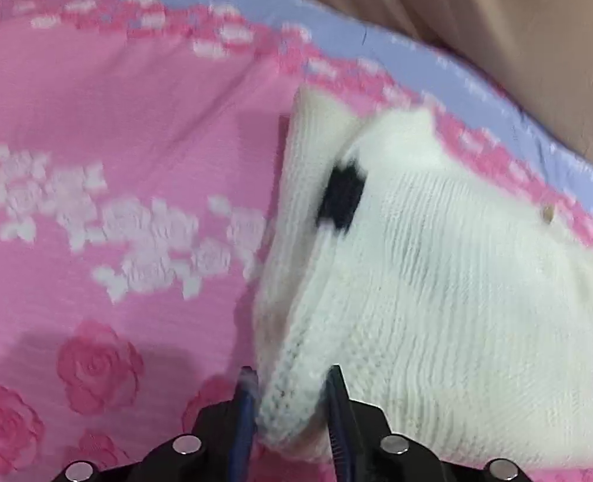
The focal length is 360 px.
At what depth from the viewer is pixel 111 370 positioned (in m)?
0.119

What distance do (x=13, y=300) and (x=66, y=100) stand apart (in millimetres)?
152

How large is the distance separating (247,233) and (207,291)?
0.137ft

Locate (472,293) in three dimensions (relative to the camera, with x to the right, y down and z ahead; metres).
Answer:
(0.099, 0.027, 0.184)

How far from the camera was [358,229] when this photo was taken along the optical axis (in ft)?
0.561

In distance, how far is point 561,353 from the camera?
18.9 centimetres

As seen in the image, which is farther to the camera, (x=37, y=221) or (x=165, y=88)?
(x=165, y=88)

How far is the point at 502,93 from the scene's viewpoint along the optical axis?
595mm

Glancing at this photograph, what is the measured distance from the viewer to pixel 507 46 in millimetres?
499

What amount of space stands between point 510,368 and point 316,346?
123mm

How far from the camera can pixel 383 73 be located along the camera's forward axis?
1.351 ft

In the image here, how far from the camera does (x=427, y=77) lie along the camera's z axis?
0.452 metres

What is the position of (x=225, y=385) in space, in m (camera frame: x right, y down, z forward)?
(-0.028, 0.056, 0.133)

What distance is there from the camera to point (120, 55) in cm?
25.3

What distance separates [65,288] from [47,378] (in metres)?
0.041

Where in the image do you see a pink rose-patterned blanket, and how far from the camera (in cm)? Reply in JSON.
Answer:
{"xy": [26, 265], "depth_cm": 13.1}

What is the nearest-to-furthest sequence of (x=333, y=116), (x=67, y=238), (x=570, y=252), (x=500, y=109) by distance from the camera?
(x=67, y=238), (x=333, y=116), (x=570, y=252), (x=500, y=109)

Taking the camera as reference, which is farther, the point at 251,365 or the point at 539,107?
the point at 539,107
